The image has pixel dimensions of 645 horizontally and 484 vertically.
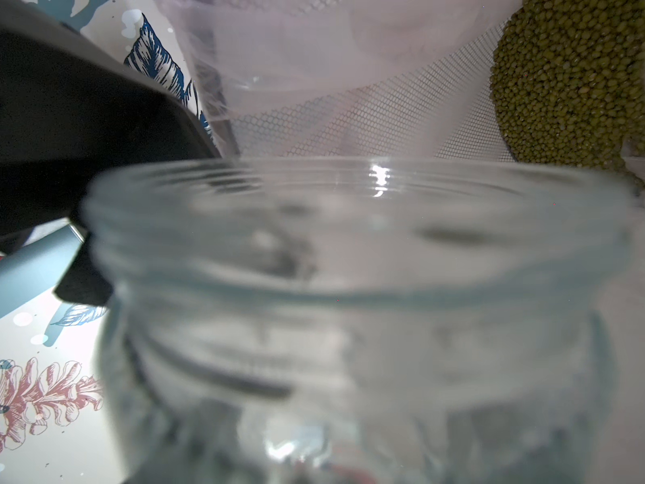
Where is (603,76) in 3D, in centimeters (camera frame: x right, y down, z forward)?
(18.5, -10.2, 16.4)

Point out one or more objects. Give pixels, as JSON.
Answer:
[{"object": "wide ribbed glass jar", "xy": [353, 259]}]

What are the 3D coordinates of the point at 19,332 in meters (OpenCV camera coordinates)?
(-0.404, 0.114, 0.396)

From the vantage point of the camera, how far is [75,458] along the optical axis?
1.380 ft

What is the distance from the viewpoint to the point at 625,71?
154 millimetres

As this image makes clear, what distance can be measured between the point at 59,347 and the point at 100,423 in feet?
0.399

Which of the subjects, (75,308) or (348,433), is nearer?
(348,433)

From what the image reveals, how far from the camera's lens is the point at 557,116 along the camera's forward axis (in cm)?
20.3

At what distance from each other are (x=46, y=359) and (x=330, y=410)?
0.515m

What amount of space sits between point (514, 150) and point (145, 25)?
0.536 metres

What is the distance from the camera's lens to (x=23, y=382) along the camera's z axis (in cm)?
39.9

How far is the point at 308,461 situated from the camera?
0.196 metres

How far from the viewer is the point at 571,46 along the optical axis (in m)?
0.167

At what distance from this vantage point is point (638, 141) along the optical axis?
171 mm

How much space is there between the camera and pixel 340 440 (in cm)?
18.3

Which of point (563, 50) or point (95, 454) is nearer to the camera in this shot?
point (563, 50)

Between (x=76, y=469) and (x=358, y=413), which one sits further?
(x=76, y=469)
